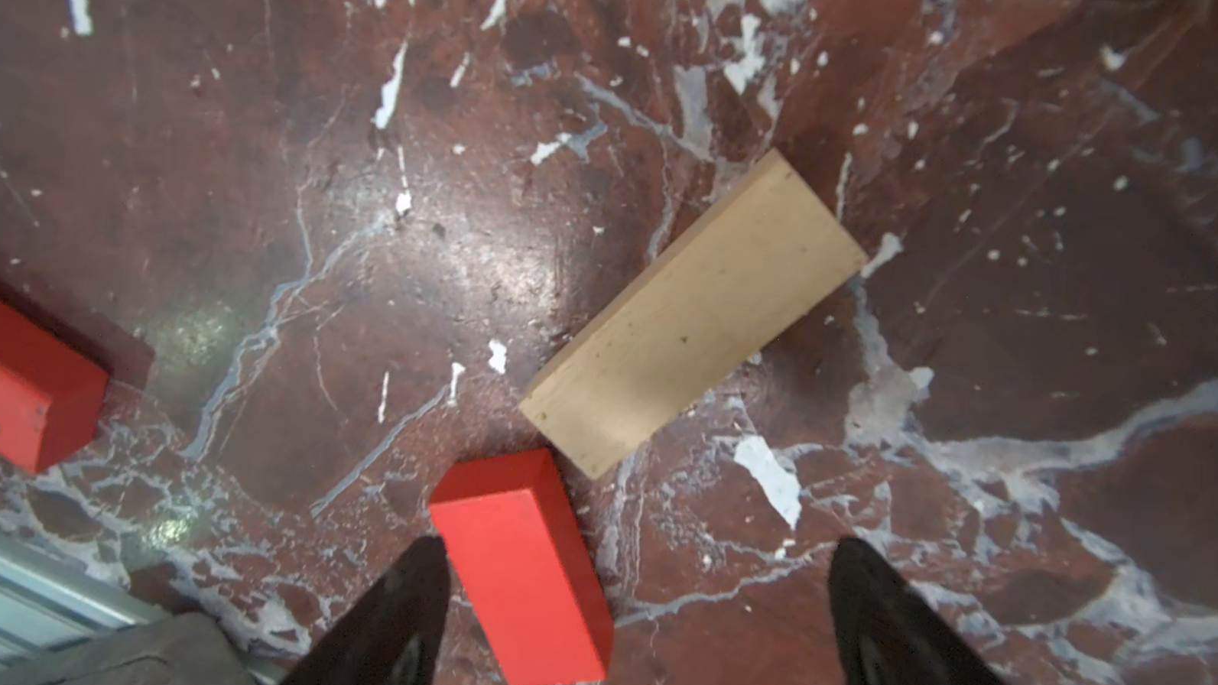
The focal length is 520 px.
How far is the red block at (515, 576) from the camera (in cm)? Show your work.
Actual span: about 3.3 cm
Edge pixels: (466, 595), (587, 550)
Span in the image = sqrt((587 - 466)^2 + (595 - 550)^2) = 129 px
Distance from the camera = focal length * actual span / span in the image = 520 * 3.3 / 129 = 13.3 cm
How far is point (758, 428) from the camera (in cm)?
12.6
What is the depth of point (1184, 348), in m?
0.107
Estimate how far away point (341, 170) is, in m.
0.120
